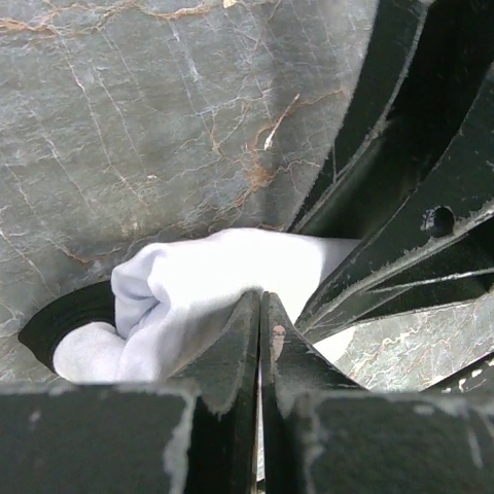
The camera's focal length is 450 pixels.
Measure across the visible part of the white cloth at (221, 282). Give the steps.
Physical span ~ 9.5 cm
Edge pixels: (53, 359), (318, 238)
Span in pixels = sqrt((318 - 53)**2 + (359 - 238)**2) = 291 px
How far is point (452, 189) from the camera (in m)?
0.11
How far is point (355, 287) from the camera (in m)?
0.14
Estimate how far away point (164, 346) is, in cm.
11.8
